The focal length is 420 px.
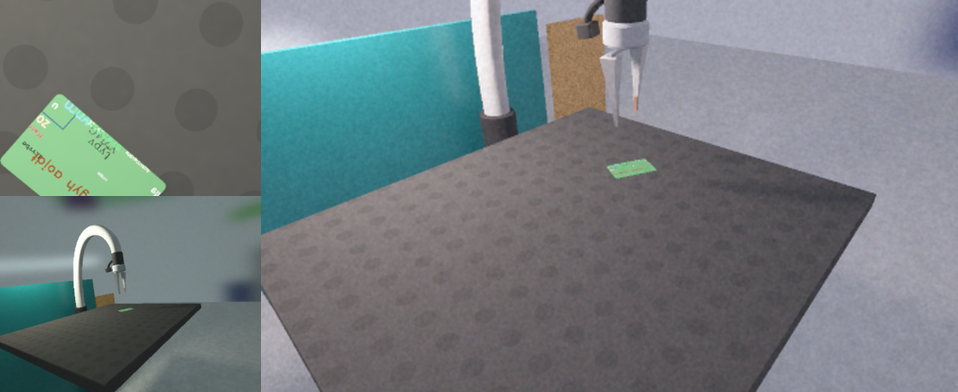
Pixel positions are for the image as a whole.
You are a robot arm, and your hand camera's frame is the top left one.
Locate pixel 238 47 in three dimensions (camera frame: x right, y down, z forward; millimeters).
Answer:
(62, -30, 252)

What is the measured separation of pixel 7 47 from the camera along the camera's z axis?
0.232m

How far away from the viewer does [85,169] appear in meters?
0.247

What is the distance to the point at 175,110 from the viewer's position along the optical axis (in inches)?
9.90

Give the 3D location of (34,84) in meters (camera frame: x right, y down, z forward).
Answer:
(-0.055, -0.008, 0.237)

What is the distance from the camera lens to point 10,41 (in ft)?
0.761

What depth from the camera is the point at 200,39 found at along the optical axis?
0.248m

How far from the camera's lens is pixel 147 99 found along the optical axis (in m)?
0.248

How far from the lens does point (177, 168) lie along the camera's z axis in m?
0.256

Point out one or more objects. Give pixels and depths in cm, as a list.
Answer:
- card [83, 171]: 24.7 cm

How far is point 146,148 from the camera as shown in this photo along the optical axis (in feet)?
0.826
